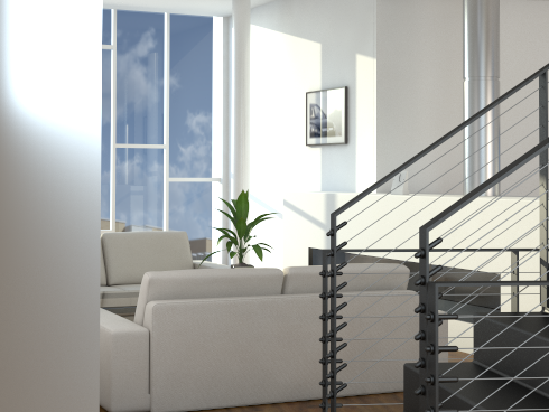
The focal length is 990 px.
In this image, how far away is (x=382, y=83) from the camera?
22.5ft

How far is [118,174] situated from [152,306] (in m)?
4.72

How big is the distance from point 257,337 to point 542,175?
4.56 feet

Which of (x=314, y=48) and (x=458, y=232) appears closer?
(x=458, y=232)

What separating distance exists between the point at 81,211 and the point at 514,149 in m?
6.21

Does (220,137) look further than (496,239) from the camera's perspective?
Yes

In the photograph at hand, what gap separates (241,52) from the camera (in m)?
7.94

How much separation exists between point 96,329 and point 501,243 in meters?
4.35

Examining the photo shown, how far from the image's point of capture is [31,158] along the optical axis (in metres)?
1.14

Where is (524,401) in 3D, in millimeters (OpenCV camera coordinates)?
(698, 545, 2890)

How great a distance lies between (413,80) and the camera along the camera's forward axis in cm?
691

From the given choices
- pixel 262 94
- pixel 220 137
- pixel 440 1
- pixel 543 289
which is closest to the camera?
pixel 543 289

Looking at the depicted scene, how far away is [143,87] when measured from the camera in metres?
8.67

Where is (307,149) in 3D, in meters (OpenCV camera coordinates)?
(0.25, -0.44, 7.71)

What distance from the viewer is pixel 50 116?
1.15 meters

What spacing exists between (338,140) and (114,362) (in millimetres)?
3663

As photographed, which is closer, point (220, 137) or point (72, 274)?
point (72, 274)

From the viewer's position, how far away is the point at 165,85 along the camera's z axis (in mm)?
8756

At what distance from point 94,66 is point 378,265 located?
347 cm

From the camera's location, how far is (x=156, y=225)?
8.76m

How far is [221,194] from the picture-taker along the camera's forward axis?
9.00m

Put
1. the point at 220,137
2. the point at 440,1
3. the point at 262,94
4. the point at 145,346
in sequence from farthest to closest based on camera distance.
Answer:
1. the point at 220,137
2. the point at 262,94
3. the point at 440,1
4. the point at 145,346

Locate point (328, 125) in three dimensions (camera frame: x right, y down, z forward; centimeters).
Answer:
(40, -59, 738)
